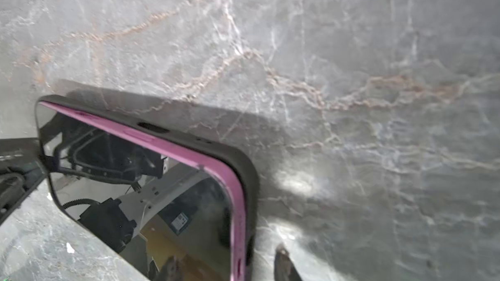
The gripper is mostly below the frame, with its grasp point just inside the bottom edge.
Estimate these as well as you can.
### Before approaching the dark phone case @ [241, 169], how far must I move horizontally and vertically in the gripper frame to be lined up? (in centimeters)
right by 0.7, up by 2.4

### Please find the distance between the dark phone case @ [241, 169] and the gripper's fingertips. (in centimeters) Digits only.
3.3

